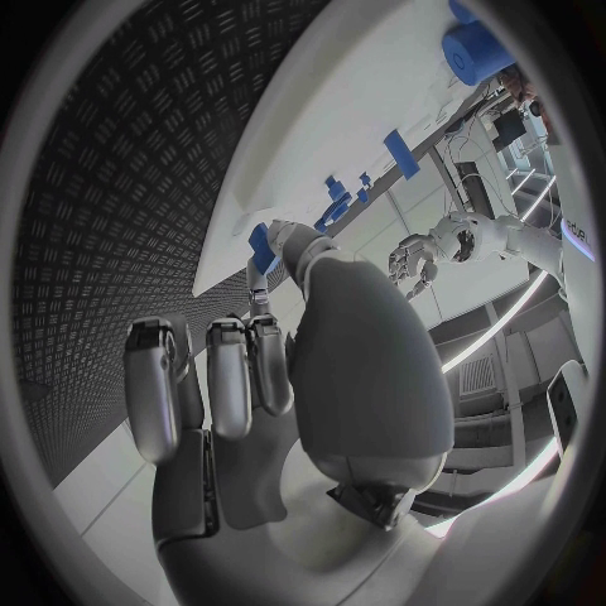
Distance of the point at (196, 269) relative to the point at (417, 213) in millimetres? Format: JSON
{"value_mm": 1644}
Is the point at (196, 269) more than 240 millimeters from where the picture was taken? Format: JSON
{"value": false}
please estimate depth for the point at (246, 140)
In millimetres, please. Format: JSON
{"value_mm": 58}
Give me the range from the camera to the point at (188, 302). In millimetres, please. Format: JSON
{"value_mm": 167}
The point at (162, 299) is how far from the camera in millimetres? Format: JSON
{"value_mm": 116}
